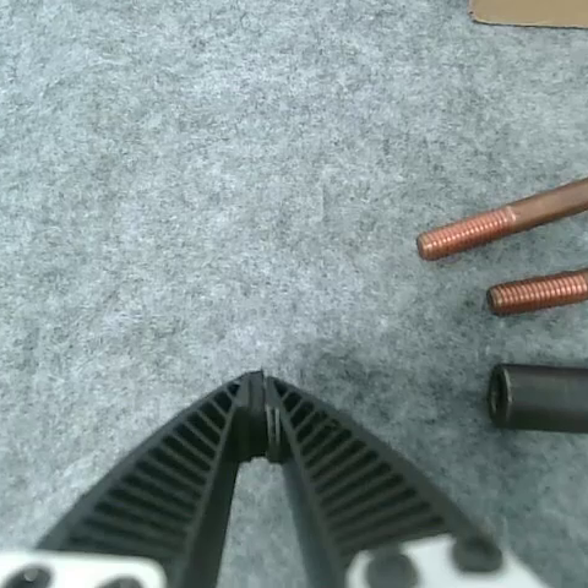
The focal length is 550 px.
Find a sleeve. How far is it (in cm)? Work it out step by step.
Location: (565, 397)
Edge pixels: (562, 431), (566, 366)
Apparent size = √((566 − 562)² + (431 − 366)²) = 65 px
Physical size ≈ 1.7 cm
Distance = focal length × physical size / apparent size = 550 × 1.7 / 65 = 14.4 cm
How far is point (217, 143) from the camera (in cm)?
19.8
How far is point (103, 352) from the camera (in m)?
0.17
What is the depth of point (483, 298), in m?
0.17
